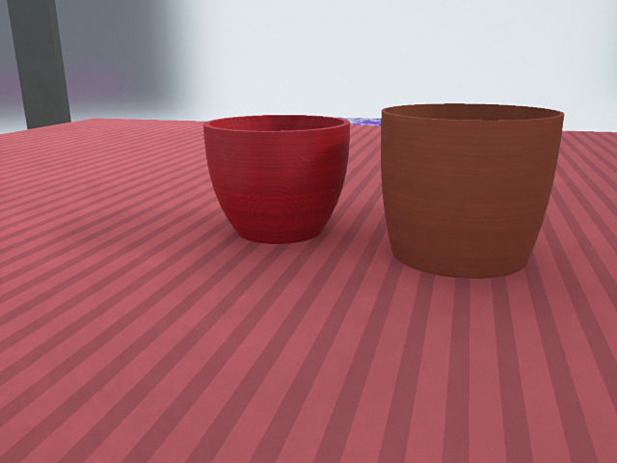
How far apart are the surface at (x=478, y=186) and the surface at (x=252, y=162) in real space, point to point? 0.099 m
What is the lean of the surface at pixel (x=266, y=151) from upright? 2°
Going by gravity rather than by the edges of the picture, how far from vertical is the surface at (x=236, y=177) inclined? 7°
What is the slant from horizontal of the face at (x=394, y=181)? 86°
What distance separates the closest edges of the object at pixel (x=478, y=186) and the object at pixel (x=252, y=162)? 0.019 m
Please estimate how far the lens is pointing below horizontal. 18°
